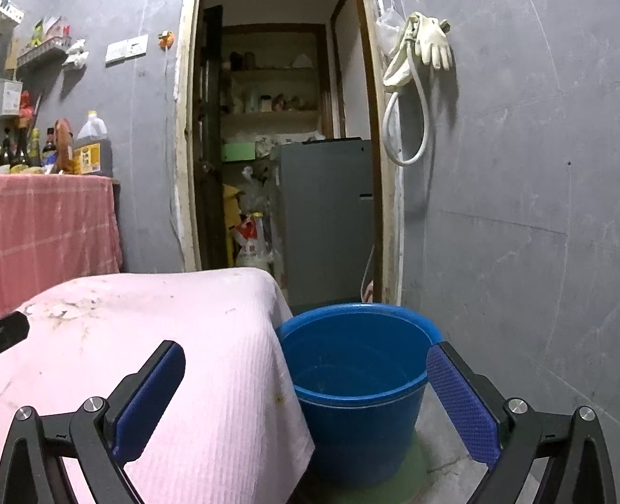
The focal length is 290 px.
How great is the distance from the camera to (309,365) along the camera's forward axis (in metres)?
0.53

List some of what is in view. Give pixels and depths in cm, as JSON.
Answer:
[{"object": "hose", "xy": [423, 105], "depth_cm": 80.0}, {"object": "blue bucket", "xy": [355, 388], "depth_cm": 56.5}]

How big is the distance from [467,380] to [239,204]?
193.4 cm

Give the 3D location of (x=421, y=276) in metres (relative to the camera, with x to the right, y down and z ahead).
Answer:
(0.426, 0.093, 1.052)

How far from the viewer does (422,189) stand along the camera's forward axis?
98.2cm

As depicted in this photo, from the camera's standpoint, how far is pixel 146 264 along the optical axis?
876mm

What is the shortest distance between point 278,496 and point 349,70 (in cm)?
207.5

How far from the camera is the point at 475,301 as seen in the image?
0.74 metres

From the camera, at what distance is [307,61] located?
1.98 meters

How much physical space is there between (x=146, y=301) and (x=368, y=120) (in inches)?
59.53

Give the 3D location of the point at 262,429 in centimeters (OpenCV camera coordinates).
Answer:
(-3.8, 14.2, 19.9)

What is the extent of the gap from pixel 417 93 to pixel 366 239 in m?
0.74

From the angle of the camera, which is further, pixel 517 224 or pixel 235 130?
pixel 235 130

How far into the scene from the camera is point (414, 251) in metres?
1.03

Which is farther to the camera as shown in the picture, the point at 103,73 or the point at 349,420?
the point at 103,73

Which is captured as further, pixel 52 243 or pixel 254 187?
pixel 254 187

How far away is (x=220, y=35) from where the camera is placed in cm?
147.0

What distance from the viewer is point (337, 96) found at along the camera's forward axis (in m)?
1.96
